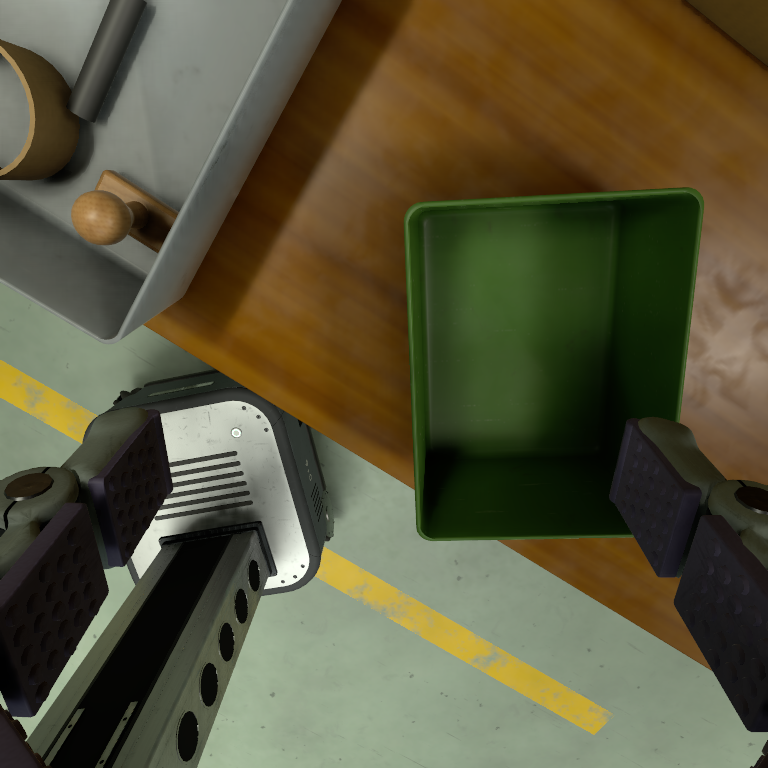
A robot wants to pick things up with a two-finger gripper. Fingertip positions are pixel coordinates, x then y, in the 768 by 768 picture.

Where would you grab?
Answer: [[106, 172], [126, 258]]

